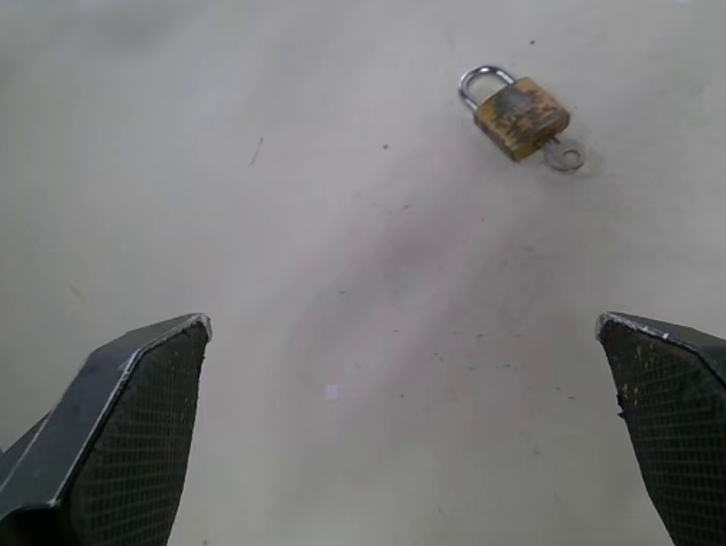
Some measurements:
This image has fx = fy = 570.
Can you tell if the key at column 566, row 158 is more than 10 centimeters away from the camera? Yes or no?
yes
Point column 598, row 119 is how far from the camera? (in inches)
The camera sees point column 598, row 119 at a depth of 6.9 inches.
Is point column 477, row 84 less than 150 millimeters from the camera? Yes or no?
no
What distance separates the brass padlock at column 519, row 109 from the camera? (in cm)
Measured from the camera, the brass padlock at column 519, row 109 is 18.0 centimeters away.
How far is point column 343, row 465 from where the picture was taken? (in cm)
Measured from the camera, point column 343, row 465 is 14.6 centimeters away.
